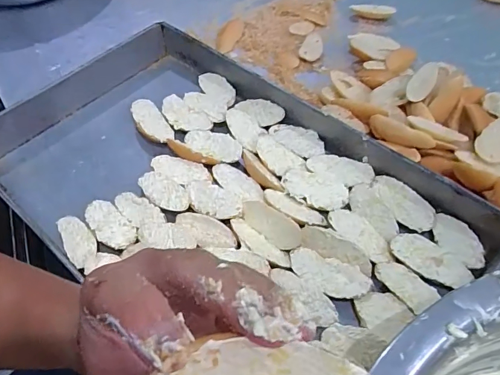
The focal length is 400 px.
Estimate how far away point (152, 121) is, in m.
0.589
